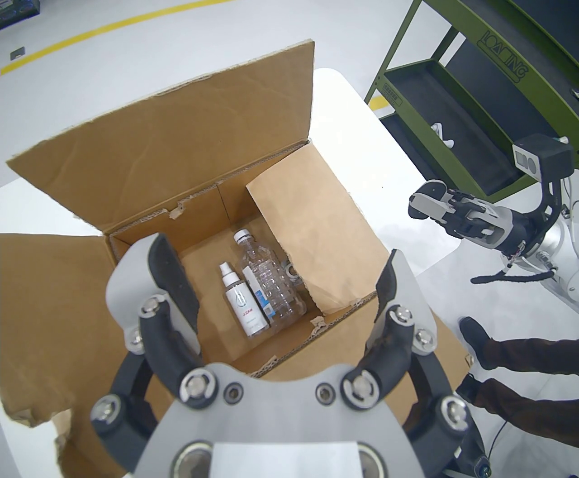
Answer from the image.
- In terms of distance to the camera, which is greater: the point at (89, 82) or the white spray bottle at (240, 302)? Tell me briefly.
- Probably the point at (89, 82).
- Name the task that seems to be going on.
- picking bottles from or packing them into a box
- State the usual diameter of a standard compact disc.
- A standard compact disc is 12 centimetres across.
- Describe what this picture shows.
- A robot gripper is held above an open cardboard box containing a clear plastic bottle and a small white bottle, with a green cart and another robot arm off to the right.
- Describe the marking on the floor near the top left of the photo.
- a yellow stripe
